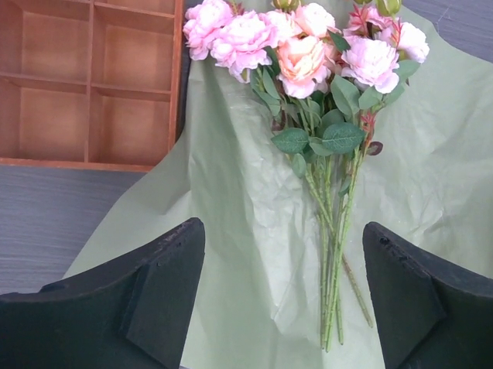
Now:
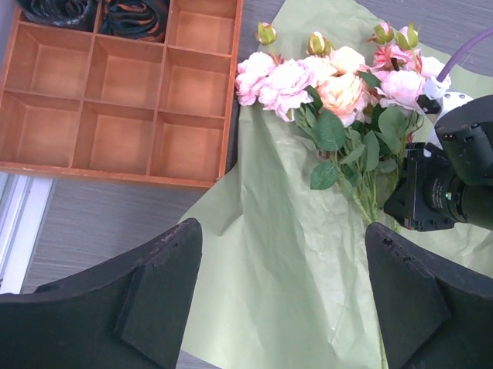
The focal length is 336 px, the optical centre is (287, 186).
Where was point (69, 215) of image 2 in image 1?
[3, 204]
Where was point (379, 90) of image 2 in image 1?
[344, 58]
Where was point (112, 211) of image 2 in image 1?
[53, 198]
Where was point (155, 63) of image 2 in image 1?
[84, 22]
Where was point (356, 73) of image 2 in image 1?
[323, 36]
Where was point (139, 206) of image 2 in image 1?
[83, 190]
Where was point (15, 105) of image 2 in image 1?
out of view
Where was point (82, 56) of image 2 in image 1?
out of view
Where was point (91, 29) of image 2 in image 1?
out of view
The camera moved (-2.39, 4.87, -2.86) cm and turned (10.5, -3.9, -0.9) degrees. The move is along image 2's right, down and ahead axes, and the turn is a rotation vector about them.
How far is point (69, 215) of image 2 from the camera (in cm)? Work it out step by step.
Match in image 1: (3, 204)
Lens distortion: small
Corrected for the turn = (3, 204) rotated by (-10.5, 3.9, 0.9) degrees = (33, 260)
Disparity in y = 260 - 215 = 45 px
Pixels from centre = 260 - 186 = 74 px
Depth = (focal length * move down - pixels from centre * move ahead) / disparity = (336 * 4.87 - 74 * (-2.86)) / 45 = (1636.32 - (-211.64)) / 45 = 1847.96 / 45 = 41.1 cm
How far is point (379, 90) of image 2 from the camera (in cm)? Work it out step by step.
Match in image 1: (344, 58)
Lens distortion: small
Corrected for the turn = (344, 58) rotated by (-10.5, 3.9, 0.9) degrees = (366, 124)
Disparity in y = 124 - 90 = 34 px
Pixels from centre = 124 - 186 = -62 px
Depth = (focal length * move down - pixels from centre * move ahead) / disparity = (336 * 4.87 - (-62) * (-2.86)) / 34 = (1636.32 - 177.32) / 34 = 1459 / 34 = 42.9 cm
